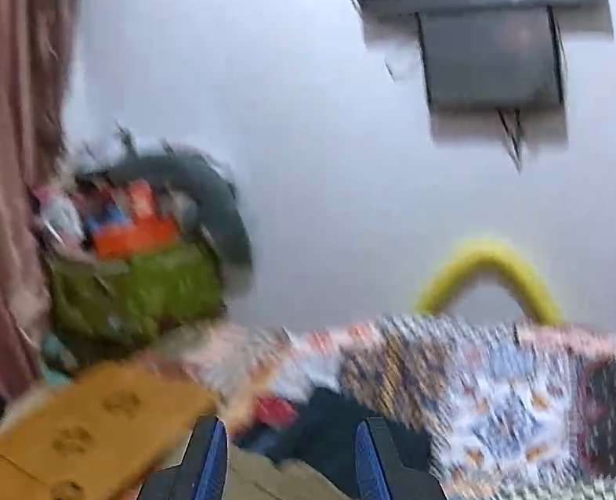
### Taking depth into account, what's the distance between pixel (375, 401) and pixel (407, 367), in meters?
Approx. 0.083 m

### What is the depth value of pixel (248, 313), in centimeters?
Approx. 191.5 cm

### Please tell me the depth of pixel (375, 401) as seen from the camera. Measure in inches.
Approx. 27.4 in

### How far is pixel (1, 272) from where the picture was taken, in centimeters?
Approx. 157.2 cm

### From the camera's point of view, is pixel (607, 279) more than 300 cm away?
No

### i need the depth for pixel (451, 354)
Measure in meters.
Approx. 0.748 m

